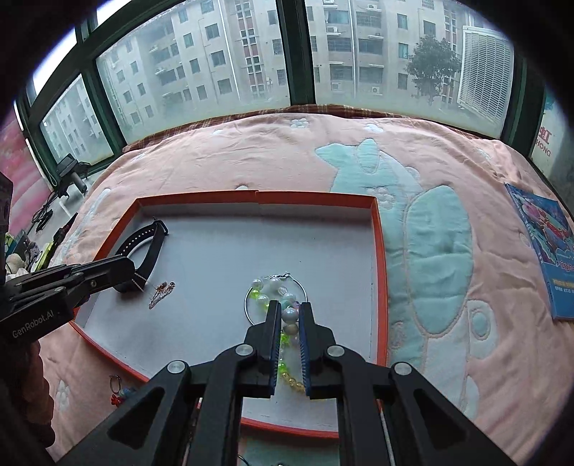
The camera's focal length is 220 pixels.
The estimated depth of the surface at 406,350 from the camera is 0.129m.
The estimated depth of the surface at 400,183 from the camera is 0.248m.
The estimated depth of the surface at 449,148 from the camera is 0.292m.
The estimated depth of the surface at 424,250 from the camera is 0.180m.
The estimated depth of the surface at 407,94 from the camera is 0.363m.
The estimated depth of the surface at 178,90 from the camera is 0.416m.
